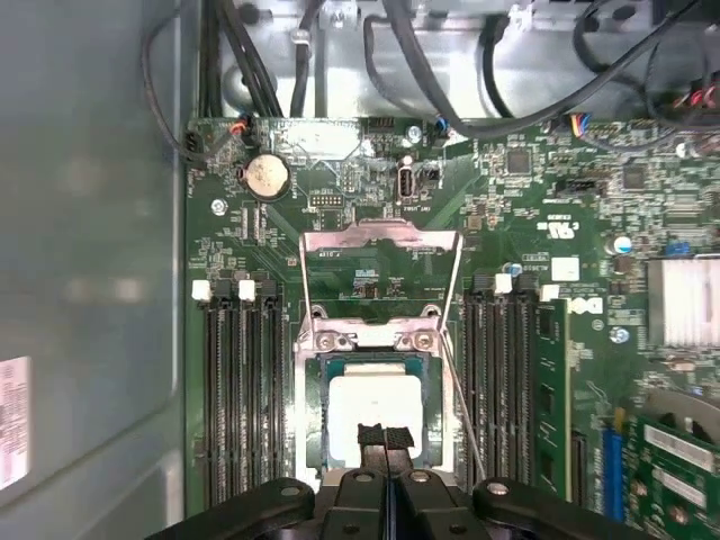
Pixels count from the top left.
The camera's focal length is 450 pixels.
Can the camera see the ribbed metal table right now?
No.
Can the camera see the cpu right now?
Yes.
